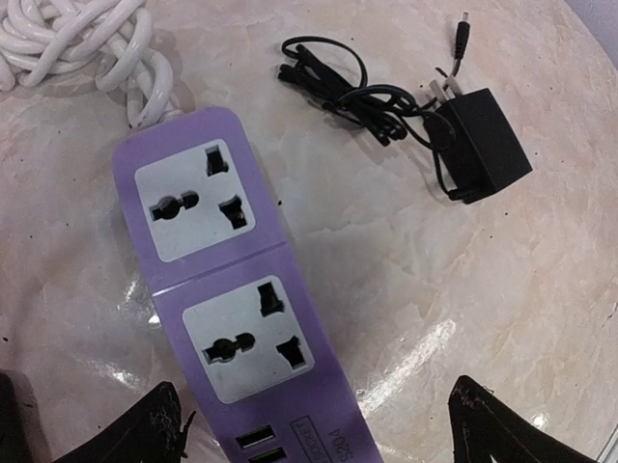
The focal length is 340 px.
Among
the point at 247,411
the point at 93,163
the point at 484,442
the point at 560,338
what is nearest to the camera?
the point at 484,442

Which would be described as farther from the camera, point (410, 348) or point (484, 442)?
point (410, 348)

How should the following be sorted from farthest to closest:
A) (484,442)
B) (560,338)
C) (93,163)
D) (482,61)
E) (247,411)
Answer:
(482,61) > (560,338) > (93,163) > (247,411) > (484,442)

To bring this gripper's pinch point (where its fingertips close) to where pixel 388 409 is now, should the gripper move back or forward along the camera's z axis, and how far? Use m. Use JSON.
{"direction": "forward", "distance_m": 0.043}

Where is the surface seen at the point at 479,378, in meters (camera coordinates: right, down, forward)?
(0.086, 0.074, 0.148)

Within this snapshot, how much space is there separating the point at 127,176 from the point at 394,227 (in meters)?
0.112

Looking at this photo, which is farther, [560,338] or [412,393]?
[560,338]

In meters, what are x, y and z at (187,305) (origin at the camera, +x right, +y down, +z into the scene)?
(-0.038, 0.023, 0.101)

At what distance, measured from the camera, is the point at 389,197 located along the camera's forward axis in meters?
0.154

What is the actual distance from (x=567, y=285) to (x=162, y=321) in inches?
8.61

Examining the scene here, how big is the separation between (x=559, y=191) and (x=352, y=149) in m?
0.145

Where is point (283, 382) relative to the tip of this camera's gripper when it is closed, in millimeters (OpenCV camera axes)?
(-10, -2, 9)

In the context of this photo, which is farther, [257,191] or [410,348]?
[410,348]

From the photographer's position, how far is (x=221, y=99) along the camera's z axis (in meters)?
0.146

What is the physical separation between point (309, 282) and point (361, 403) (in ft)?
0.194

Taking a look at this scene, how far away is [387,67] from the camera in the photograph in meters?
0.167

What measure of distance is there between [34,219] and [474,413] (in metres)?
0.185

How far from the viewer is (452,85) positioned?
0.157 metres

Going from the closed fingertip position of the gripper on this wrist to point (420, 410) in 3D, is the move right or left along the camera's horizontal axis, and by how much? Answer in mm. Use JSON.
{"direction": "right", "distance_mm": 51}

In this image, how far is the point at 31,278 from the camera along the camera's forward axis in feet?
0.382

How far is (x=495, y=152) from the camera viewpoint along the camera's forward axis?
140 millimetres

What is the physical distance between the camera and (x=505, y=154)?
14.1cm

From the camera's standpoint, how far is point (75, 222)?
12.5 centimetres

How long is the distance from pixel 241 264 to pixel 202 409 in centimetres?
5.0

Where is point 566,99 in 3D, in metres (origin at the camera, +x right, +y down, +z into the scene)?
(0.200, -0.104, 0.200)

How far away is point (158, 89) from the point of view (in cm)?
11.9

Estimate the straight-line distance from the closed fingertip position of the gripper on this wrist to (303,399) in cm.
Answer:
1.0
